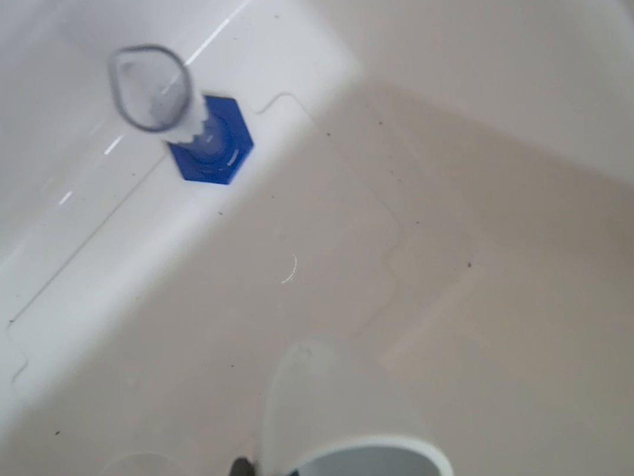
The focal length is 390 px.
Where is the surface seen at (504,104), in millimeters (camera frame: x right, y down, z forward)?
(62, -42, 146)

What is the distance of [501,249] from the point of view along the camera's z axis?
9.01 inches

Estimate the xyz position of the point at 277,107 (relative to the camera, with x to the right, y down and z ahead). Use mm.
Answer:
(-21, -61, 200)

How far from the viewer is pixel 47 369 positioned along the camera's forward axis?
19.5 cm

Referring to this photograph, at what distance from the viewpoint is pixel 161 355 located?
20.7 centimetres

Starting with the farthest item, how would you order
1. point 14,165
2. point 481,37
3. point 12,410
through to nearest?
1. point 12,410
2. point 14,165
3. point 481,37

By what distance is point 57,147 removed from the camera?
178mm

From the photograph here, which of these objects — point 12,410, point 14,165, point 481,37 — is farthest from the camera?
point 12,410

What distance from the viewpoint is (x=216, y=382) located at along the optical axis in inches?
8.49

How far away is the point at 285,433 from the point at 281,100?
0.517 ft

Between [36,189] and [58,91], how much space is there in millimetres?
46

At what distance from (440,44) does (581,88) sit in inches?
1.88

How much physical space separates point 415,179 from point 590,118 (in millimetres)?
100

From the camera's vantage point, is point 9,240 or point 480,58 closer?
point 480,58

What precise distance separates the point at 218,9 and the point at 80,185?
4.09 inches

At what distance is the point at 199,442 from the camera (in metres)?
0.22

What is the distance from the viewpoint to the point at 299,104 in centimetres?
20.2

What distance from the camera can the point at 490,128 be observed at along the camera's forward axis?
0.16 m

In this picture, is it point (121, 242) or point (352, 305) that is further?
point (352, 305)

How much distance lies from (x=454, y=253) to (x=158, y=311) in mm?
166

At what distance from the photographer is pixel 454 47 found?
0.14 m

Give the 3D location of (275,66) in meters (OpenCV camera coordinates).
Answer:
(-0.022, -0.079, 0.196)
